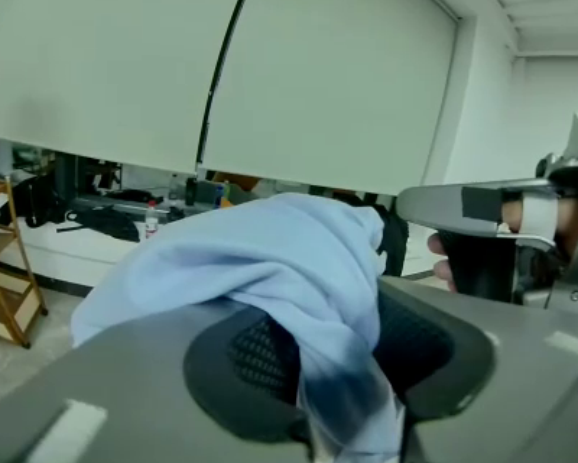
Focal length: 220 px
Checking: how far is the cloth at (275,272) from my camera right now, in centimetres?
around 8.5 cm

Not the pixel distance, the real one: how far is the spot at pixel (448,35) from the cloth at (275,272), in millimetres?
around 2275 mm

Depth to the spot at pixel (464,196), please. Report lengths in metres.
around 0.096 m

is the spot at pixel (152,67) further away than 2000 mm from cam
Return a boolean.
false

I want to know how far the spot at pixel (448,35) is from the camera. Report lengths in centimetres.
around 102.1 cm

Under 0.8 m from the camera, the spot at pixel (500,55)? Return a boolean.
false

